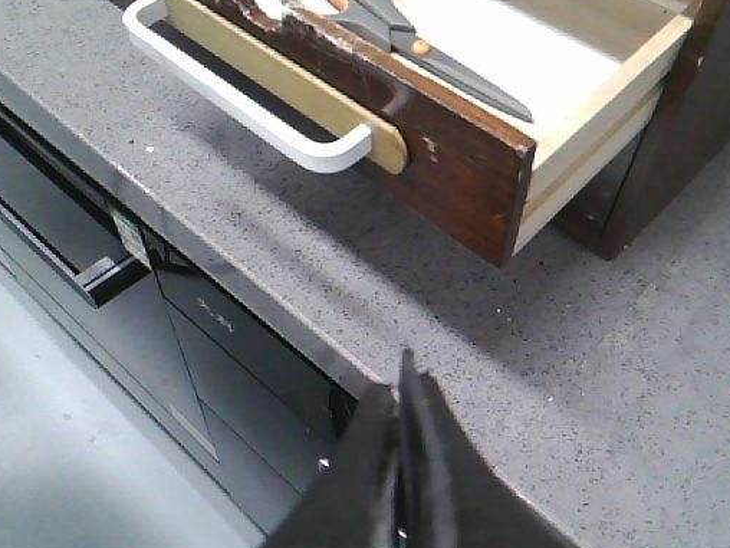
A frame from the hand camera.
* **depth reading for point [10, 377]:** 1.44 m.
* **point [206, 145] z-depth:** 0.53 m.
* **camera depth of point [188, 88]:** 0.57 m.
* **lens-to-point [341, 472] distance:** 0.09 m.
